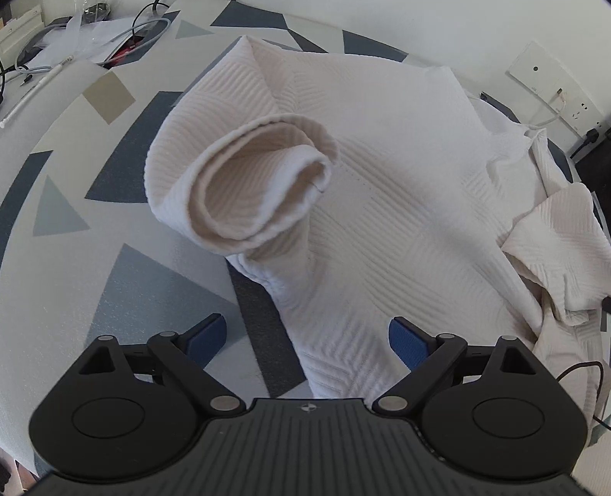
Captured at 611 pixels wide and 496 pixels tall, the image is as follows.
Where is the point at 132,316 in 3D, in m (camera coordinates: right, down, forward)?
(-0.109, 0.043, 0.154)

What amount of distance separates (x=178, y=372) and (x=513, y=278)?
0.250 metres

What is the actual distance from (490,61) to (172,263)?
1.857 feet

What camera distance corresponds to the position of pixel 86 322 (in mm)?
145

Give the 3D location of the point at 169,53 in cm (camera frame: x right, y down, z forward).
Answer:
(-16.9, -24.1, 26.5)

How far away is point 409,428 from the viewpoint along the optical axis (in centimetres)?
5.0

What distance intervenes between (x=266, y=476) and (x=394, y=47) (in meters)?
0.529

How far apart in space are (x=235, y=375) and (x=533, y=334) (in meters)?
0.262

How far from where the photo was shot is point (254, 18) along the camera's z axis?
0.320 m

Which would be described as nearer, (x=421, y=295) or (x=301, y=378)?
(x=301, y=378)

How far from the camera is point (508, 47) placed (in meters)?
0.309

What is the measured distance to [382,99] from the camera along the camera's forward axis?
274 mm

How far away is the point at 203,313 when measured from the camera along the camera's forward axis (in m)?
0.162

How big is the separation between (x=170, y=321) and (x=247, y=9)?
449 millimetres

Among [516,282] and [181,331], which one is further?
[516,282]

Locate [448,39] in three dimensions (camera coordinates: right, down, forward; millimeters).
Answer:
(236, -349, 339)

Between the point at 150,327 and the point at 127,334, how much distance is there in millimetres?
17

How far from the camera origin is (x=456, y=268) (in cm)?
20.3

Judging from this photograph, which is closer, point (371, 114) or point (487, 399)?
point (487, 399)

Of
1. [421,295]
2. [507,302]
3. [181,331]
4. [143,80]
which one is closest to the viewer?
[181,331]

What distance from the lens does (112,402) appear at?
0.167 feet

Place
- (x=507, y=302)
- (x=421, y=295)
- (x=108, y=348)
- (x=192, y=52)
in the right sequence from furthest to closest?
(x=192, y=52)
(x=507, y=302)
(x=421, y=295)
(x=108, y=348)

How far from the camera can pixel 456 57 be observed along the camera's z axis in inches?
14.33
